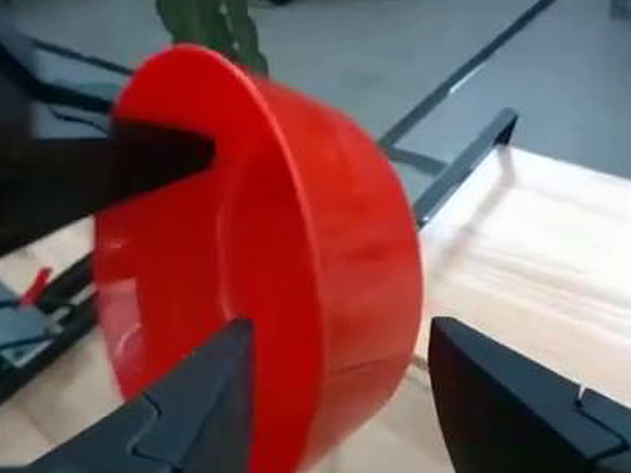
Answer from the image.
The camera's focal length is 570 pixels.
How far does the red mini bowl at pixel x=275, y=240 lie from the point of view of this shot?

18.7 cm.

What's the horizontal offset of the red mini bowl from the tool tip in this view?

2.0 cm to the left.

